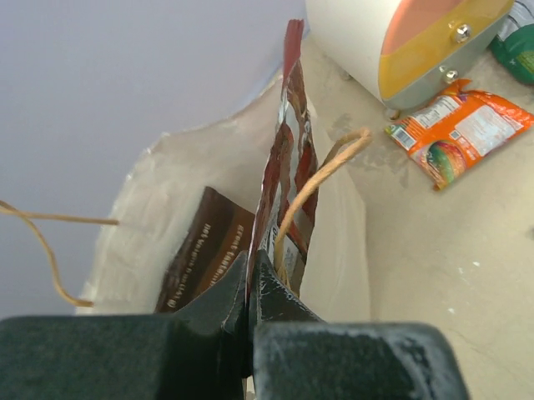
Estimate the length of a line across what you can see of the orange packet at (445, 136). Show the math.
True size ~ 15.5 cm
Opposite edges: (413, 159), (501, 97)
Size in the image = sqrt((501 - 413)**2 + (159 - 97)**2) = 108 px
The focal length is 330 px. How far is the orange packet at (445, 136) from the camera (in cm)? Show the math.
Distance from the camera = focal length * true size / size in the image = 330 * 15.5 / 108 = 47.4 cm
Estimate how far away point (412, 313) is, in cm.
43.4
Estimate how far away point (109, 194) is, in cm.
52.9
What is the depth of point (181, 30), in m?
0.484
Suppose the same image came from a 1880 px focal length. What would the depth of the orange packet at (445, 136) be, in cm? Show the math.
Distance from the camera = focal length * true size / size in the image = 1880 * 15.5 / 108 = 269.8 cm
